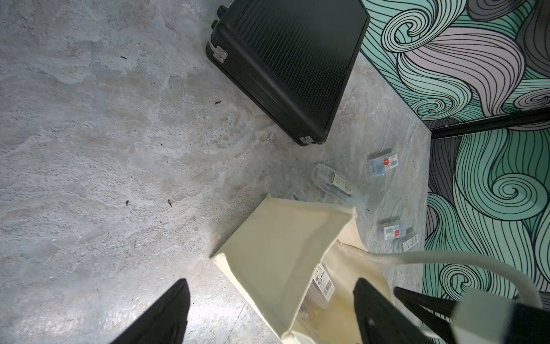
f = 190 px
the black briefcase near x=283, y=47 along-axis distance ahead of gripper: 26 centimetres
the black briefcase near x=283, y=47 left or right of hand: Right
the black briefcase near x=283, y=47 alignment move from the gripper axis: Right: 2 centimetres; up: 12 centimetres
